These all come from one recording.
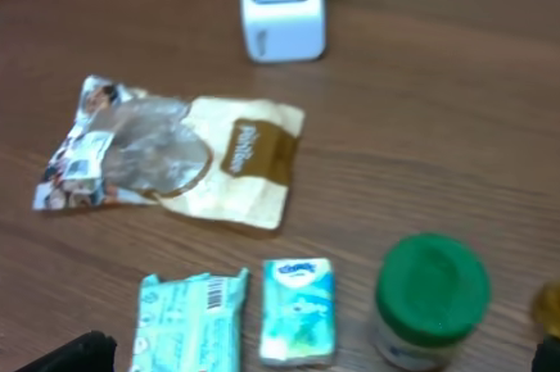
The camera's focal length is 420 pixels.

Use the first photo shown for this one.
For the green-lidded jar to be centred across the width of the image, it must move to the left.
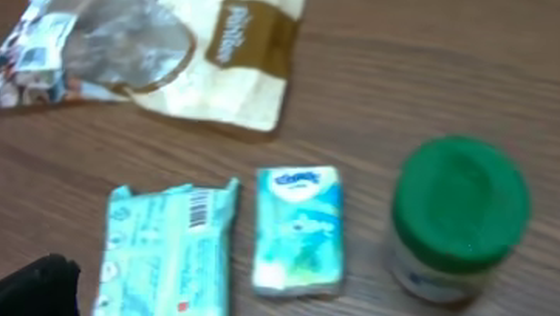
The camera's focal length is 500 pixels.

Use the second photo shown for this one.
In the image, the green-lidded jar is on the right.
